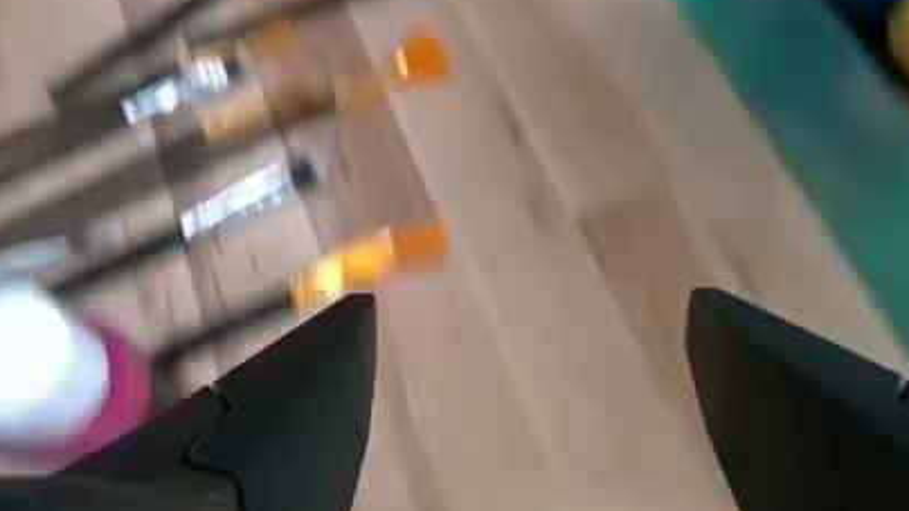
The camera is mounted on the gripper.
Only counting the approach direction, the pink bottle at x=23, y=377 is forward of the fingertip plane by 0.7 inches.
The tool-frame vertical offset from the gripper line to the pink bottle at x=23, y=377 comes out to 1.0 inches down.
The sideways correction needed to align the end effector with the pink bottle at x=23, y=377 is 3.8 inches to the left.
